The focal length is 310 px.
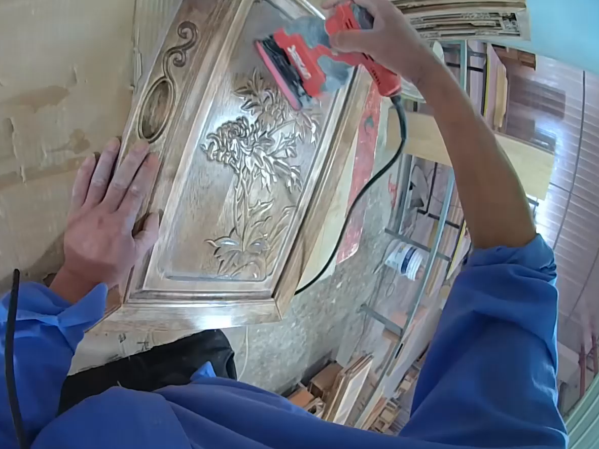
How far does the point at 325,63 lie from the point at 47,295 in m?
0.39

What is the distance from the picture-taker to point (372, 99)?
654 mm

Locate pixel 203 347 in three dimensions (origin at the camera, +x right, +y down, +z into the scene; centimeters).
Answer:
(-17.1, 22.9, 52.7)

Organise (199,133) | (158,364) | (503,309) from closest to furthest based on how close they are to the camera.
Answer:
1. (503,309)
2. (199,133)
3. (158,364)

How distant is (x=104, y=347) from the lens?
14.07 inches

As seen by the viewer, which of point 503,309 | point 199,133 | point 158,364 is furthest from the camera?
point 158,364

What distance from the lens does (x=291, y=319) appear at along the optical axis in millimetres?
2178

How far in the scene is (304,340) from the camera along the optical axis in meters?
2.51

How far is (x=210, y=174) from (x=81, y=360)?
32.5 cm

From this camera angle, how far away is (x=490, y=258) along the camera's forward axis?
0.27 m

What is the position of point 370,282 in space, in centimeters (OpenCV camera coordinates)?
(71.1, 55.9, 299.7)

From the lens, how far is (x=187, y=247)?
39.4 cm

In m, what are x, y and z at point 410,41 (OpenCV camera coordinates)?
(0.127, -0.188, 0.272)

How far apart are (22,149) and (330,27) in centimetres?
35.3

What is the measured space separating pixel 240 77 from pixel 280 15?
0.12 meters

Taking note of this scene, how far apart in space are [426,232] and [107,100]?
427.5 centimetres

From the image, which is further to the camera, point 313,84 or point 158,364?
point 158,364

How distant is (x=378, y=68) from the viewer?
1.045 feet

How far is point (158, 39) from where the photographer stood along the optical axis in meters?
0.28

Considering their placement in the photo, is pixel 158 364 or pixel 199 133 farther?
pixel 158 364

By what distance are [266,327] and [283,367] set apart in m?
0.73

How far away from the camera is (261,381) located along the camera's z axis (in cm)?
231.9
